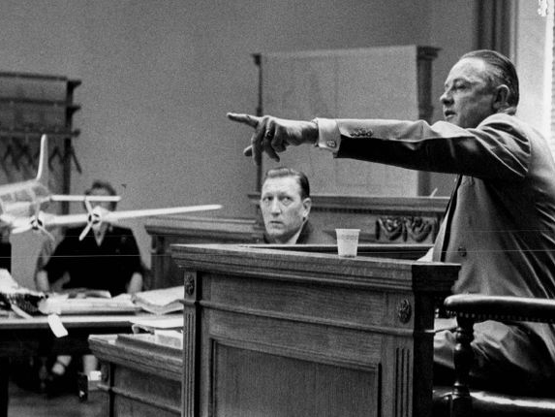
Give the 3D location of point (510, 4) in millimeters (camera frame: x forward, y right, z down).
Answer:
(7738, 1564, -1366)

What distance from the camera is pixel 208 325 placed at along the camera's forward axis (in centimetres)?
279

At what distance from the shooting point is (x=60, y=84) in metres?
9.04

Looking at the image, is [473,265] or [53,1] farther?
[53,1]

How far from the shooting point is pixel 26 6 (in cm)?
916

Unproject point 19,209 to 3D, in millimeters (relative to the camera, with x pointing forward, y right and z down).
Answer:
(7028, -1574, 9)

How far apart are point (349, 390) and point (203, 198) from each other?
711cm

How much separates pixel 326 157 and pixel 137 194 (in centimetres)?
174

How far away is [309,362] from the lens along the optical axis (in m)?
2.48

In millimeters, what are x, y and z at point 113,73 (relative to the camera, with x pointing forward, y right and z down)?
(9316, -1325, -1094)

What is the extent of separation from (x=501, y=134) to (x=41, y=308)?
2289mm

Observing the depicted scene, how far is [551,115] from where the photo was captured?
7142mm

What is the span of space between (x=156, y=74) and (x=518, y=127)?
693 centimetres

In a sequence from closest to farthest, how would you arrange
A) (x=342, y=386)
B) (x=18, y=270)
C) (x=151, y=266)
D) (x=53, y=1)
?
(x=342, y=386) → (x=18, y=270) → (x=151, y=266) → (x=53, y=1)

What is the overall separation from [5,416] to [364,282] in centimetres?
243

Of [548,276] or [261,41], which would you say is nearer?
[548,276]

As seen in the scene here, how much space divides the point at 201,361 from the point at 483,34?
564cm

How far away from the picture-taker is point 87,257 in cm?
544

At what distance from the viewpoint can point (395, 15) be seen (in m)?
9.71

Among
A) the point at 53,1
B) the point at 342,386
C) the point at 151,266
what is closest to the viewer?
the point at 342,386

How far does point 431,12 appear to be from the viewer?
934 cm

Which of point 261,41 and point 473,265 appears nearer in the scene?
point 473,265

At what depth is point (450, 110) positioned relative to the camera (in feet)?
10.2
